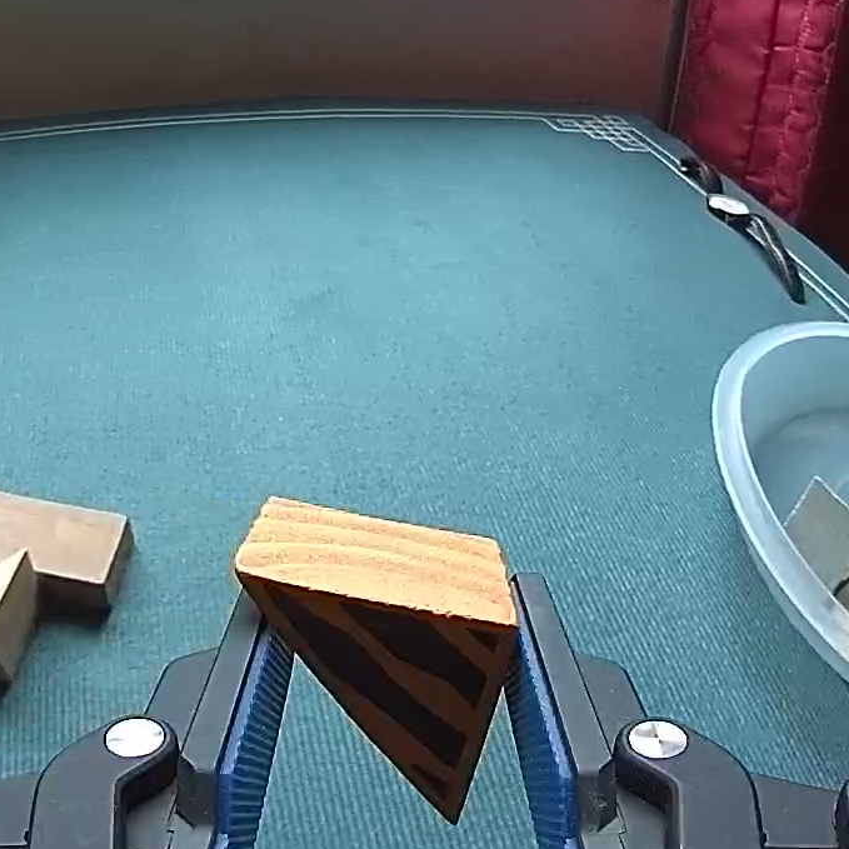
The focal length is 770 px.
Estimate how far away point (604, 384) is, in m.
0.330
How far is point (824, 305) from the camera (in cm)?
41.6
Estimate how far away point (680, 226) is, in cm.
46.8
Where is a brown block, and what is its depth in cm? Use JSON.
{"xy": [399, 618], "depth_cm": 10.0}
